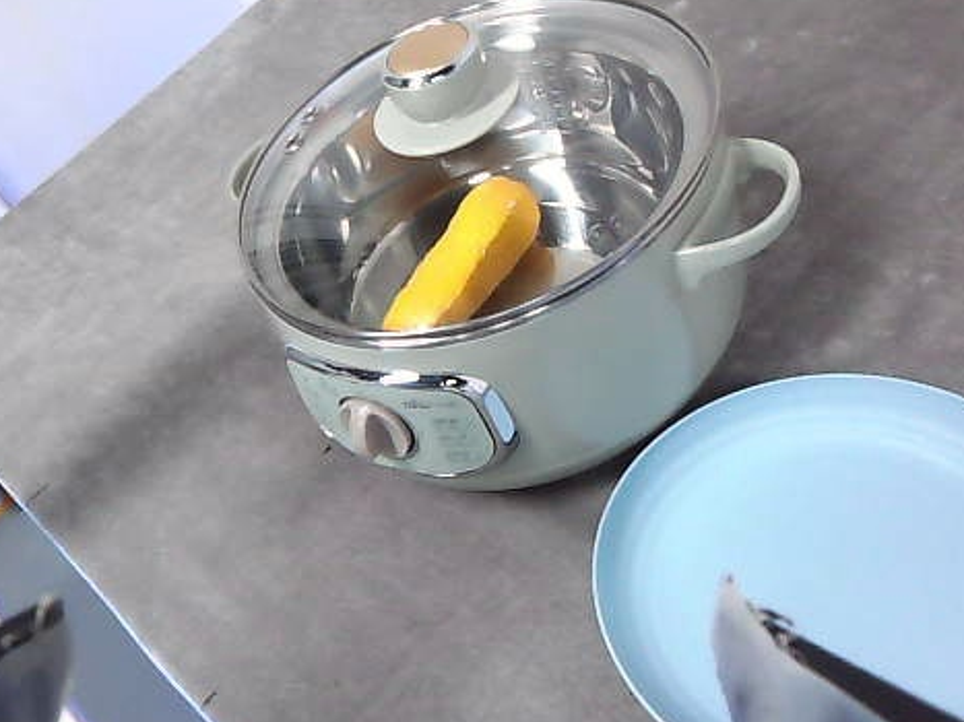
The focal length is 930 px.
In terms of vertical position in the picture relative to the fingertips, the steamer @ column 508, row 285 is further up.
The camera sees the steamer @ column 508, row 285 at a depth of 511 mm.
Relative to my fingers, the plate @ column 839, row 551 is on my right.
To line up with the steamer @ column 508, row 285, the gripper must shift right.
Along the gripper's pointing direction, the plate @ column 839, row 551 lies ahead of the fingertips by 248 mm.
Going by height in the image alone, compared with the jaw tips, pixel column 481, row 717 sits lower.
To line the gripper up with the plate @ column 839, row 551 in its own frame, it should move 192 mm right and 119 mm down.
